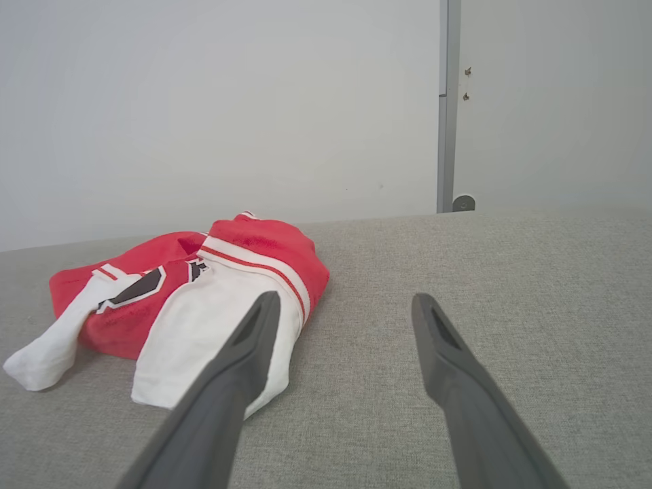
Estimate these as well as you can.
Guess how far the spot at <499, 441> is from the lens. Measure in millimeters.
The spot at <499, 441> sits about 60 millimeters away.

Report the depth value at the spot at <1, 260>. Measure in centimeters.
49.4 centimeters.

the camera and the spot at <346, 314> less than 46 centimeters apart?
Yes.

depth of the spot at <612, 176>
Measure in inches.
I'd say 23.7 inches.

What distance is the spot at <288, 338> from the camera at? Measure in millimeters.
The depth is 219 millimeters.

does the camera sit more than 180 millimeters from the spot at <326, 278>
Yes.

